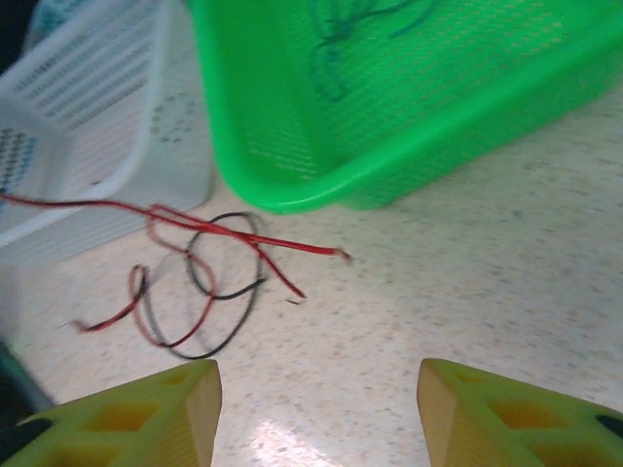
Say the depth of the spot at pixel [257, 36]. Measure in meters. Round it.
Its depth is about 0.34 meters.

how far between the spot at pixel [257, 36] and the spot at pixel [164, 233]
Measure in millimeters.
Best guess: 208 millimeters.

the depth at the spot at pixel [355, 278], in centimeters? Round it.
The camera is 26 centimeters from the spot at pixel [355, 278].

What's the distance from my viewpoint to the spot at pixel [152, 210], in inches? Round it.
The camera is 14 inches from the spot at pixel [152, 210].

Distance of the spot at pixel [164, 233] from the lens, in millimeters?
384 millimeters or so.

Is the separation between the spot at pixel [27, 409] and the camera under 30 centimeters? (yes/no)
No.

